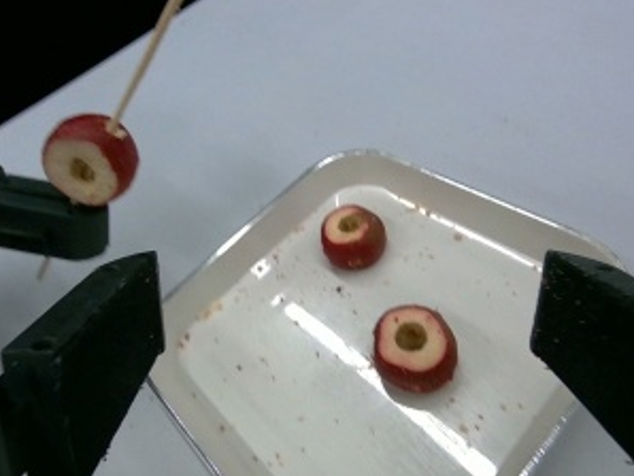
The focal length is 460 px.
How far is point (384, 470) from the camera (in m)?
0.155
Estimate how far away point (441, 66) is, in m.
0.292
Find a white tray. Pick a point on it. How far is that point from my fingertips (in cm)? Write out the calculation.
Where the fingertips would meet: pixel (342, 268), depth ~ 11.2 cm
White tray: pixel (288, 415), depth ~ 17.6 cm
Forward = object depth - fingertip depth = 17.6 - 11.2 = 6.4 cm
Right of the fingertips ~ -1.5 cm
Down from the fingertips ~ 6.0 cm
Distance = sqrt(forward**2 + right**2 + down**2) = sqrt(6.4**2 + (-1.5)**2 + 6.0**2) = 8.9 cm
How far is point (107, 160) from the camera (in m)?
0.150
